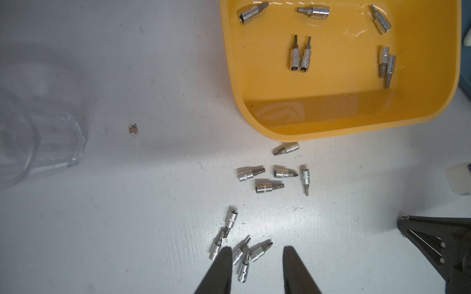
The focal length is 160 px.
shift to point the jaws at the shallow yellow plastic storage box at [334, 100] (inches; positive means right and up) = (4.9, 1.8)
tool tip to the shallow yellow plastic storage box at [334, 100] along axis (inches) = 6.5
